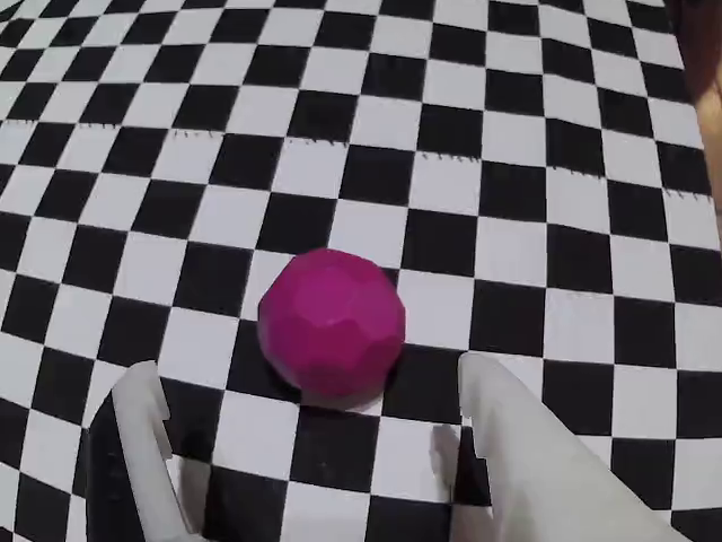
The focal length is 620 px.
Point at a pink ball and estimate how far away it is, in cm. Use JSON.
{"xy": [334, 323], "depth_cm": 12.6}
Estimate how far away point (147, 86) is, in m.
0.192
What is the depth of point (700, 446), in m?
0.146
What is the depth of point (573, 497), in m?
0.071
